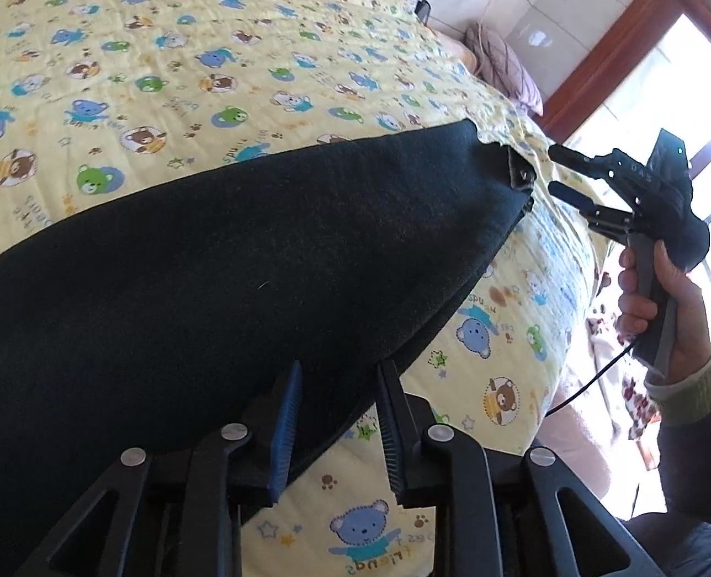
Which is closer to where the photo was taken from, the spot at pixel (263,182) or the spot at pixel (292,548)?
1: the spot at pixel (292,548)
2: the spot at pixel (263,182)
-> 1
Which is the more distant of the spot at pixel (96,335) and the spot at pixel (536,306)?
1: the spot at pixel (96,335)
2: the spot at pixel (536,306)
-> 2
Which one is farther, camera-wise: the spot at pixel (346,129) or the spot at pixel (415,303)?
1: the spot at pixel (346,129)
2: the spot at pixel (415,303)
-> 1
The spot at pixel (536,306) and the spot at pixel (360,456): distance?
1: 3.5in
2: 7.6in
-> 2
The spot at pixel (360,456) is how far from the camera?
1: 2.7in
2: 4.0in
3: 5.9in
-> 3
How far does the spot at pixel (292,548) sit from the spot at pixel (346,129)?
1: 5.6in
2: 11.6in
-> 2
